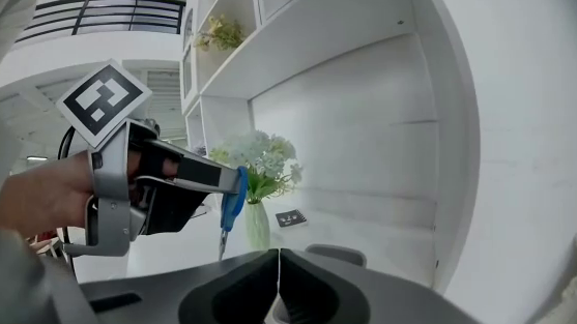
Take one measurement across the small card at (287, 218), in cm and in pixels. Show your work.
True size ≈ 8.5 cm
Edges: (277, 221), (304, 215)
Size in pixels = √((304 - 277)² + (221 - 215)²) = 28 px
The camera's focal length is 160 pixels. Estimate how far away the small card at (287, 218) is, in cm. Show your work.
Depth = focal length · true size / size in pixels = 160 · 8.5 / 28 = 48.6 cm
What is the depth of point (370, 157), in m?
0.403
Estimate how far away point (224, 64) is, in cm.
38.9
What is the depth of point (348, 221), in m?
0.431
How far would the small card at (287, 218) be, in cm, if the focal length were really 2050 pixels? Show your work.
Depth = focal length · true size / size in pixels = 2050 · 8.5 / 28 = 622.3 cm
